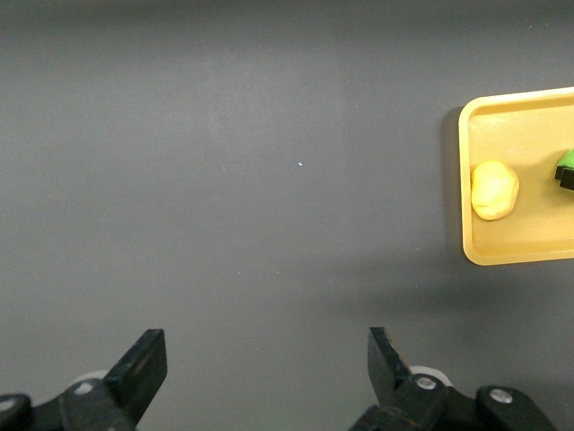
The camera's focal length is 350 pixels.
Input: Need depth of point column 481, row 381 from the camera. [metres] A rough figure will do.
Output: ~0.62 metres
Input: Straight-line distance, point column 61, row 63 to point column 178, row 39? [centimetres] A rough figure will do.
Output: ~20 centimetres
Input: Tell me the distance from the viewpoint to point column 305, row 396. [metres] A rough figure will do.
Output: ~0.64 metres
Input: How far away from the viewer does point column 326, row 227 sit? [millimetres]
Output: ~593 millimetres
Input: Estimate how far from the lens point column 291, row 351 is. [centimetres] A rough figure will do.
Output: ~63 centimetres
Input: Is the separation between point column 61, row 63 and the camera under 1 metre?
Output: Yes
